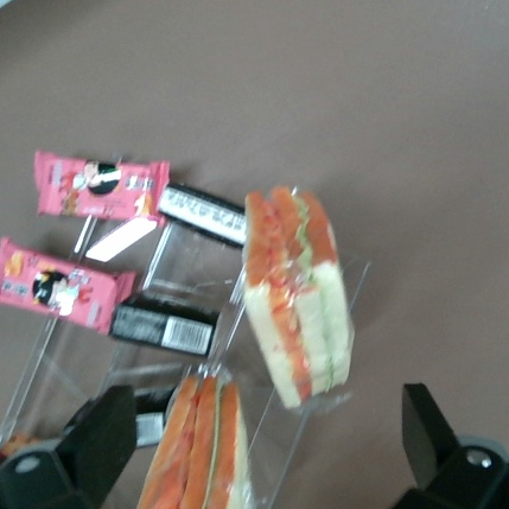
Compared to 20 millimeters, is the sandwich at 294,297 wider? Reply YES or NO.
YES

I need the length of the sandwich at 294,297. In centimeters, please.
about 14.4 centimeters

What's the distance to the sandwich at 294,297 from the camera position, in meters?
about 0.226 meters

